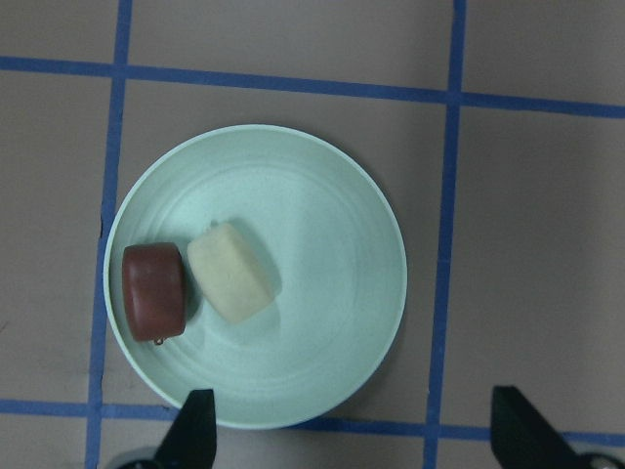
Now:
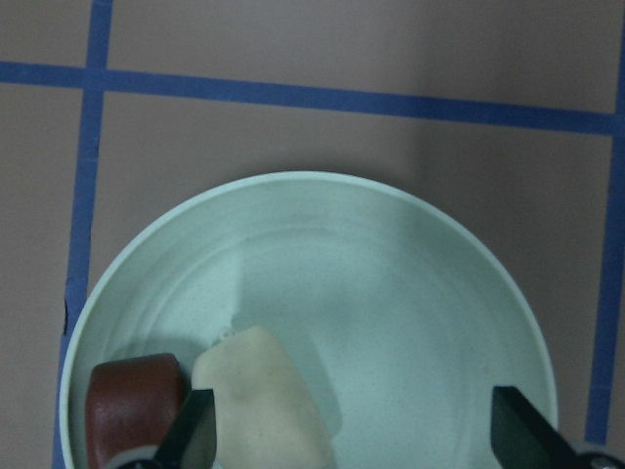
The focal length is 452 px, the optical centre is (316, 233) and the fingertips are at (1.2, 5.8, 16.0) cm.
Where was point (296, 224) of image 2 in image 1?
[250, 161]
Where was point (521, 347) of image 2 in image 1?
[389, 234]
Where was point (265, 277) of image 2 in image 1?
[231, 196]
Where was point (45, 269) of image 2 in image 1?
[87, 194]
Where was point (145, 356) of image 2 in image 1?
[158, 242]
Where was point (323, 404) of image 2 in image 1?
[269, 273]
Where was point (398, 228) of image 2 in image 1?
[313, 161]
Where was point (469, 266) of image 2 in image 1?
[356, 183]
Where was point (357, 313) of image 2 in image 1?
[290, 217]
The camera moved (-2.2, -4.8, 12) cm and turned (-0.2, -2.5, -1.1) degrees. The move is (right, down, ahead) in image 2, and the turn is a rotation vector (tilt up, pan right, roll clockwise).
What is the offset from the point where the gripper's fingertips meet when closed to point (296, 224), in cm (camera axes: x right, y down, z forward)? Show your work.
Same point in image 1: (250, 161)
Lens distortion: small
Corrected for the turn = (250, 161) rotated by (0.2, 2.5, 1.1) degrees = (271, 159)
Disparity in y = 159 − 224 = -65 px
Pixels from centre = 159 − 233 = -74 px
Depth = (focal length × move down − pixels from centre × move ahead) / disparity = (452 × (-4.8) − (-74) × 12) / (-65) = (-2169.6 − (-888)) / (-65) = -1281.6 / (-65) = 19.7 cm
Right of the camera = (x − centre x) × depth / focal length = (296 − 316) × 19.7 / 452 = -0.9 cm
Down from the camera = (y − centre y) × depth / focal length = (224 − 233) × 19.7 / 452 = -0.4 cm
From the fingertips = (right, down, depth) − fingertips = (-0.9, -0.4, 19.7) − (1.2, 5.8, 16.0) = (-2.1, -6.2, 3.7) cm
Between the fingers? no
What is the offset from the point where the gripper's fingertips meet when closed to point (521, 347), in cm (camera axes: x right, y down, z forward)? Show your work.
Same point in image 1: (389, 234)
Lens distortion: small
Corrected for the turn = (389, 234) rotated by (0.2, 2.5, 1.1) degrees = (409, 234)
Disparity in y = 234 − 347 = -113 px
Pixels from centre = 234 − 233 = 1 px
Depth = (focal length × move down − pixels from centre × move ahead) / disparity = (452 × (-4.8) − 1 × 12) / (-113) = (-2169.6 − 12) / (-113) = -2181.6 / (-113) = 19.3 cm
Right of the camera = (x − centre x) × depth / focal length = (521 − 316) × 19.3 / 452 = 8.8 cm
Down from the camera = (y − centre y) × depth / focal length = (347 − 233) × 19.3 / 452 = 4.9 cm
From the fingertips = (right, down, depth) − fingertips = (8.8, 4.9, 19.3) − (1.2, 5.8, 16.0) = (7.6, -0.9, 3.3) cm
Between the fingers? no
